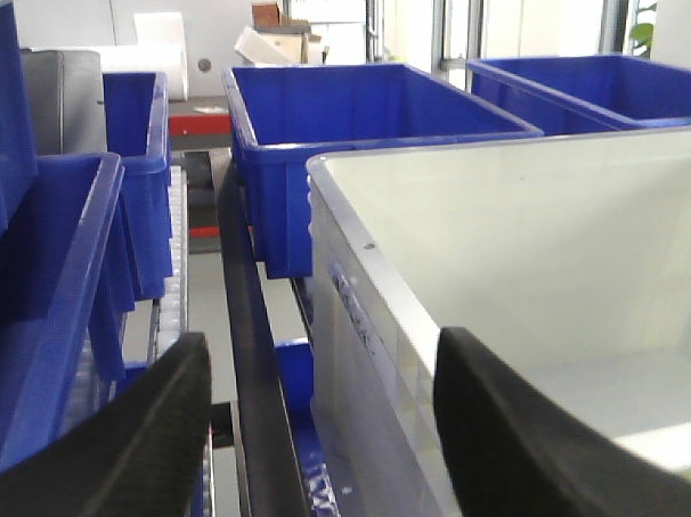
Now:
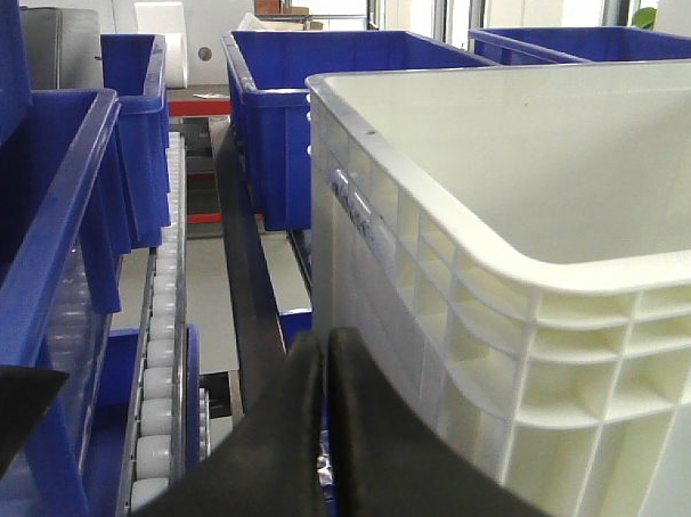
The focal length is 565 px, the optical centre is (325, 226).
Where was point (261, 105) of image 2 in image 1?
[262, 161]
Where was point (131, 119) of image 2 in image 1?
[135, 180]
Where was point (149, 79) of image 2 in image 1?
[152, 133]
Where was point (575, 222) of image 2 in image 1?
[572, 285]
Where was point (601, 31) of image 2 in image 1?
[598, 60]
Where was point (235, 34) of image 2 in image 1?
[235, 72]
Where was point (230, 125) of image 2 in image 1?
[231, 161]
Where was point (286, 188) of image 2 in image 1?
[287, 238]
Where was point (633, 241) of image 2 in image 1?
[630, 301]
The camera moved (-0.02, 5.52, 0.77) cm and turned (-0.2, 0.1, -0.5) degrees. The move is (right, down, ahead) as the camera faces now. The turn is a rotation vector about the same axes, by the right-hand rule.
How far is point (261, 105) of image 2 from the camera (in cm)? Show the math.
Match in image 1: (262, 161)
Lens distortion: small
Corrected for the turn = (262, 161) rotated by (0.2, -0.1, 0.5) degrees = (262, 158)
Shift in y = 158 - 105 = 53 px
Pixels from centre = 158 - 226 = -68 px
Depth = (focal length * move down - pixels from centre * move ahead) / shift = (565 * 5.52 - (-68) * 0.77) / 53 = (3118.8 - (-52.36)) / 53 = 3171.16 / 53 = 59.8 cm
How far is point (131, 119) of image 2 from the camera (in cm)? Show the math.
Match in image 1: (135, 180)
Lens distortion: small
Corrected for the turn = (135, 180) rotated by (0.2, -0.1, 0.5) degrees = (134, 176)
Shift in y = 176 - 119 = 57 px
Pixels from centre = 176 - 226 = -50 px
Depth = (focal length * move down - pixels from centre * move ahead) / shift = (565 * 5.52 - (-50) * 0.77) / 57 = (3118.8 - (-38.5)) / 57 = 3157.3 / 57 = 55.4 cm
